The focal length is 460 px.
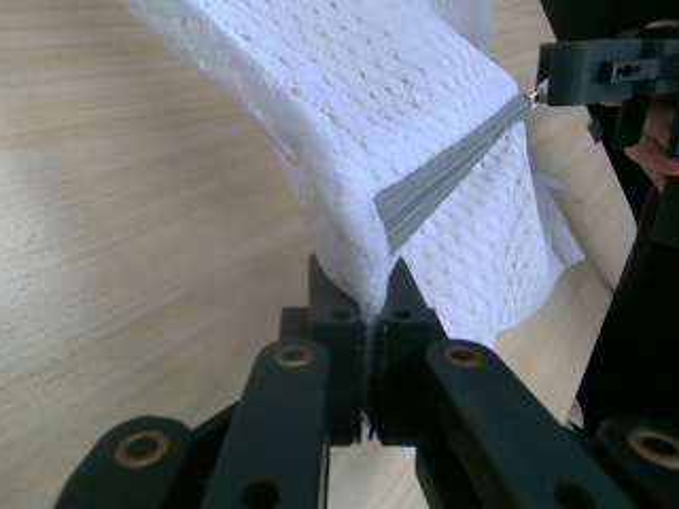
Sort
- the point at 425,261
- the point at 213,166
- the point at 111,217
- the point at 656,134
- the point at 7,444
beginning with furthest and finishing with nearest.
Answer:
the point at 656,134 > the point at 425,261 > the point at 213,166 > the point at 111,217 > the point at 7,444

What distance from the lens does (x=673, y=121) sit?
8.00 inches

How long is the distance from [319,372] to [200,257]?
66 mm

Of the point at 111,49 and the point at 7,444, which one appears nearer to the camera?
the point at 7,444

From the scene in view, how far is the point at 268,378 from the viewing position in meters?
0.065

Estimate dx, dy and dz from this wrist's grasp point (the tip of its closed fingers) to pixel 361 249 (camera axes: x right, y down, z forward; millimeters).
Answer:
(2, -9, -25)

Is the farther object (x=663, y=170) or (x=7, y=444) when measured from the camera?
(x=663, y=170)

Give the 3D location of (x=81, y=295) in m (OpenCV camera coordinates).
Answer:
(-0.057, 0.009, 0.097)

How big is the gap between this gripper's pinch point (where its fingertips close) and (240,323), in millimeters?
33

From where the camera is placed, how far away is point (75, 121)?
0.345 ft

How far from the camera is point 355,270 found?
0.293ft

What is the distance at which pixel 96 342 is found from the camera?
3.82 inches

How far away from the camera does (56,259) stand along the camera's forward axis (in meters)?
0.095

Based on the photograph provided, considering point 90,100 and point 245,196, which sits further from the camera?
point 245,196

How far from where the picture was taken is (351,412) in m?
0.080

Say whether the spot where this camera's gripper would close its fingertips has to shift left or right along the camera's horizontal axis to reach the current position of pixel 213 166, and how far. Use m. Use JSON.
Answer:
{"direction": "left", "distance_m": 0.038}

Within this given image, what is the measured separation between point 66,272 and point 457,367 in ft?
0.270

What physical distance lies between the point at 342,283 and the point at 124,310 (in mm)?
52

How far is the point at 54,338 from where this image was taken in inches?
3.59

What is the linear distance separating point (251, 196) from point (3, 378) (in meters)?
0.079

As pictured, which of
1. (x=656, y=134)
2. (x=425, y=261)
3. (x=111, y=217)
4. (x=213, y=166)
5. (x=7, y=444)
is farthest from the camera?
(x=656, y=134)

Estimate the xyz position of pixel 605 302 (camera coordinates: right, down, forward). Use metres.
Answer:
(0.211, 0.038, 0.379)

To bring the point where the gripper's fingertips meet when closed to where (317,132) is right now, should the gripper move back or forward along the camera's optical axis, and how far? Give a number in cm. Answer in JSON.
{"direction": "back", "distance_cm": 2.1}

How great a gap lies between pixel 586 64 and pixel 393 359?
0.540 ft

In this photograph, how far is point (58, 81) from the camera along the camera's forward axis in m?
0.104

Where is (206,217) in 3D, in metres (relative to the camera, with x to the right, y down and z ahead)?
(-0.037, -0.010, 0.126)
